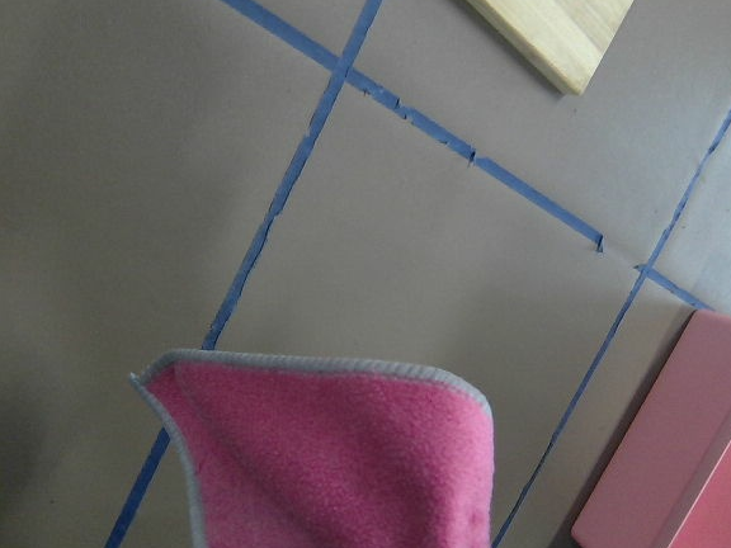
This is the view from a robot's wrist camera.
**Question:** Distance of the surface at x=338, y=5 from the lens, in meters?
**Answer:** Depth: 0.36 meters.

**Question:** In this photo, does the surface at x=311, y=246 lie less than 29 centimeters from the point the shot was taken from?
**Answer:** No.

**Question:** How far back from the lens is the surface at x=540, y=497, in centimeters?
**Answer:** Its depth is about 64 centimeters.

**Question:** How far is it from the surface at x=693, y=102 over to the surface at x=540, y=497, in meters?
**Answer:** My estimate is 0.43 meters.

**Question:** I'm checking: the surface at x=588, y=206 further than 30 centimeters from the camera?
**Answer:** Yes.

